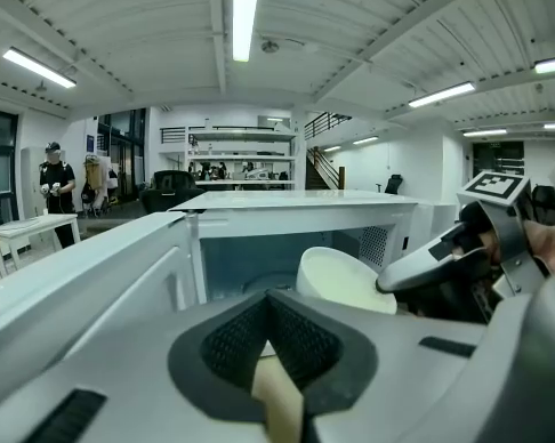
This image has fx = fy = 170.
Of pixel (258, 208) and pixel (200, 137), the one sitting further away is pixel (200, 137).
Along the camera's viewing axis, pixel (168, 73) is 1.98 metres out.
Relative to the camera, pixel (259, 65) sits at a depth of 2.15 metres.
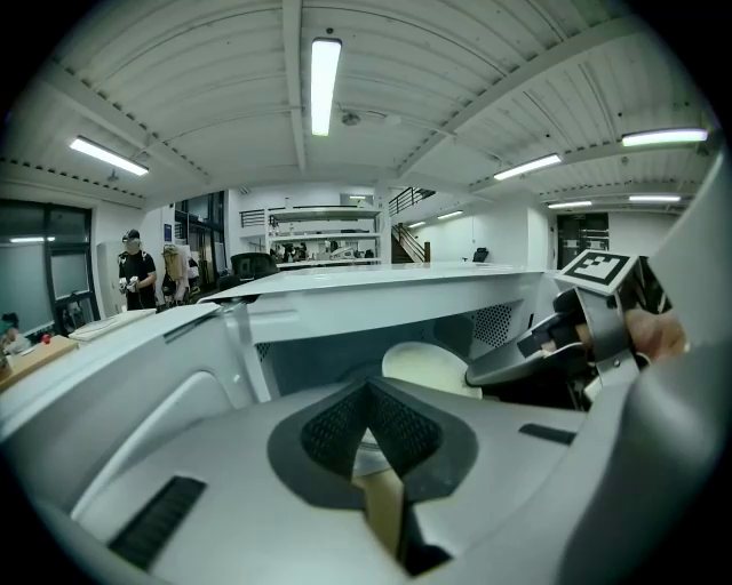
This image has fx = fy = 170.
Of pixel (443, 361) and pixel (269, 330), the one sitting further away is pixel (443, 361).
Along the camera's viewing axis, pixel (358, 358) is 0.38 metres out.
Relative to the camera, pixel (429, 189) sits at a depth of 3.53 metres.
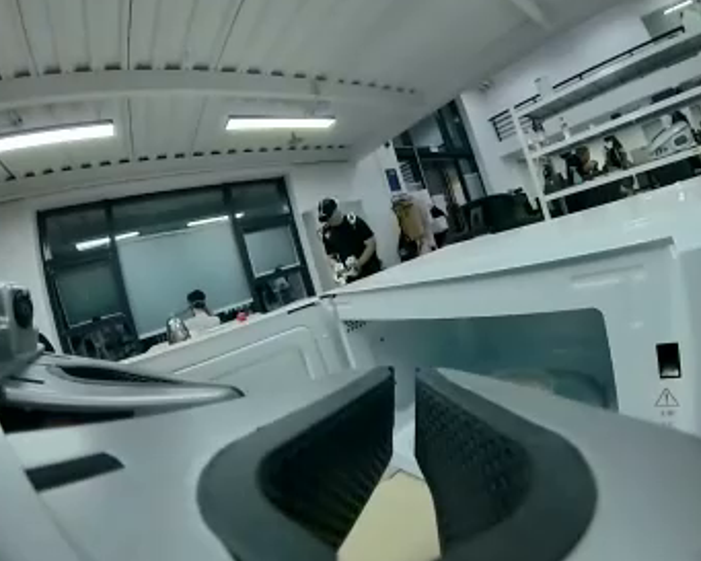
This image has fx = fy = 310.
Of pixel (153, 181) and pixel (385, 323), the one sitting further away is pixel (153, 181).
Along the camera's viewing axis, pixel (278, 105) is 3.29 metres out.
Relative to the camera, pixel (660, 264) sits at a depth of 0.10 metres.
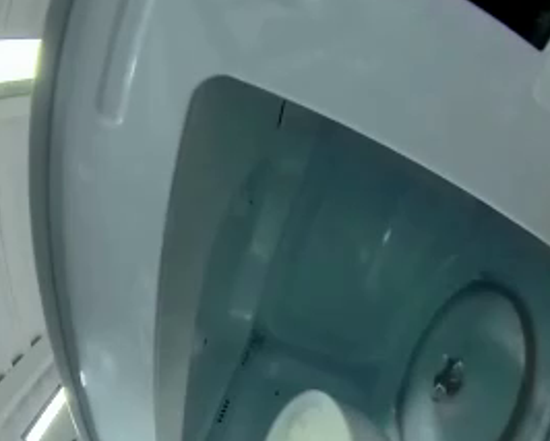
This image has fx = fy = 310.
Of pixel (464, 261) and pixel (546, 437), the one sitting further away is pixel (464, 261).
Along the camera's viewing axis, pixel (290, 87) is 0.06 metres out.
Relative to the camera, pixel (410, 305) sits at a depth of 0.32 metres.
